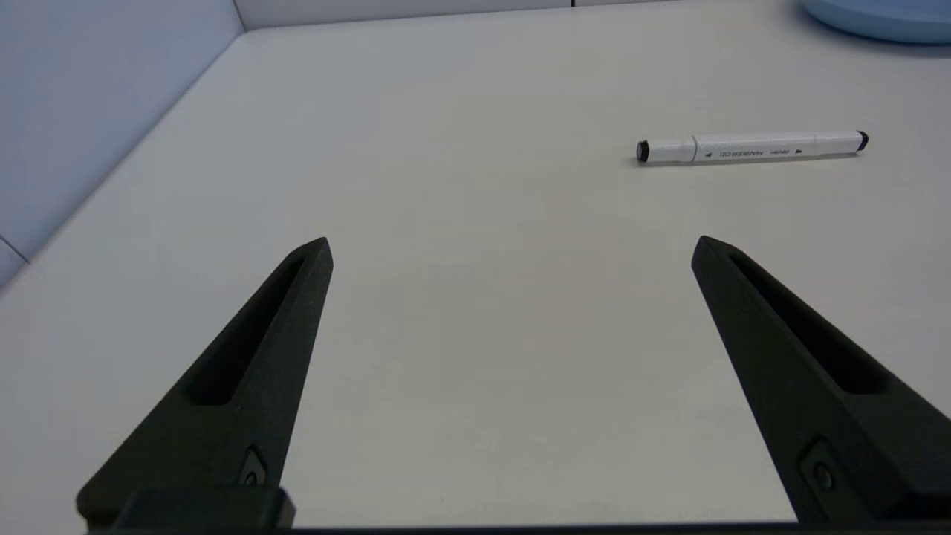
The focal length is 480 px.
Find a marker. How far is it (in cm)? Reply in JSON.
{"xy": [751, 147], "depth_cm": 32.5}
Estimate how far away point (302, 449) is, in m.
0.205
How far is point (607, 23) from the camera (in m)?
0.546
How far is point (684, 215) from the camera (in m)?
0.297
